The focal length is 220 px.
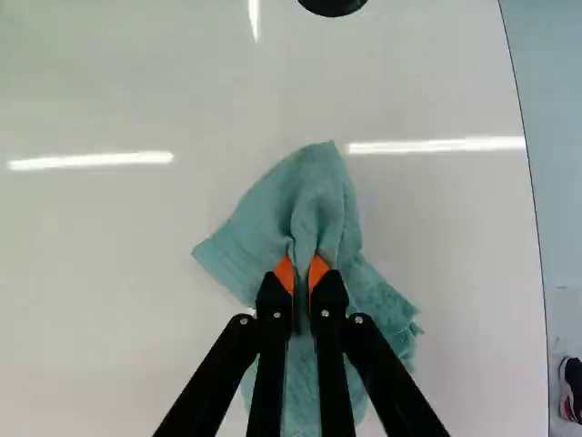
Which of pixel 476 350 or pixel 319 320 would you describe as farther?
pixel 476 350

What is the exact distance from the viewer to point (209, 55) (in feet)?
0.748

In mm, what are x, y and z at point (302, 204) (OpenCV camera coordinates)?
(2, -16, 158)

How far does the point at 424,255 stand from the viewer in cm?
21.3

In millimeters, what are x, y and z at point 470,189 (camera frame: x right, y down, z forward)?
(172, -37, 217)

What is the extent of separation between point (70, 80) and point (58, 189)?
117mm

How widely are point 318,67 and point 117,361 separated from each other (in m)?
0.355

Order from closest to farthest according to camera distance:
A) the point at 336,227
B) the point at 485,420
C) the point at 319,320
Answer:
the point at 319,320 < the point at 336,227 < the point at 485,420

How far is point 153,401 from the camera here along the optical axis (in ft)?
0.662

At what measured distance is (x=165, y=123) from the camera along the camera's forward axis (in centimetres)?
22.2

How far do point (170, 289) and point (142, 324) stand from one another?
0.042m

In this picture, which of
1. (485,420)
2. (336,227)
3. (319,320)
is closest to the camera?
(319,320)

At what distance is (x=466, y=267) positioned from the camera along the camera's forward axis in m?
0.212

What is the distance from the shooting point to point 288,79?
0.742 feet

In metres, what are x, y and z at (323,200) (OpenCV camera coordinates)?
(0.017, -0.019, 0.157)

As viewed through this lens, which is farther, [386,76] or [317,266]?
[386,76]

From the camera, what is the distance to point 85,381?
19.8 centimetres

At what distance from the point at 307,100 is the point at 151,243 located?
21.4 centimetres

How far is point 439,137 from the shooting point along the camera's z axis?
0.723ft

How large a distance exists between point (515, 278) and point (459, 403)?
0.134 meters

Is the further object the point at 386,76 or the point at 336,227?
the point at 386,76

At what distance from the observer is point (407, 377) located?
9.4 cm

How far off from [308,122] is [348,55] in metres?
0.086
